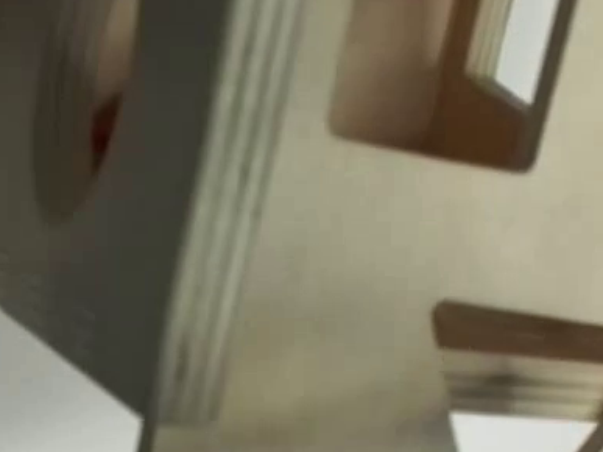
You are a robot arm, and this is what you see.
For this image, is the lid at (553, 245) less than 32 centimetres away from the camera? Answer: yes
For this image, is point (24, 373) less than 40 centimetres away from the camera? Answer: yes
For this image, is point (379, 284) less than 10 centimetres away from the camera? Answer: no
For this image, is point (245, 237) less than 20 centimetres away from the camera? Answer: yes
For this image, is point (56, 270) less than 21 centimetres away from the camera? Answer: yes
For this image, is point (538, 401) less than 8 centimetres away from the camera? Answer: no
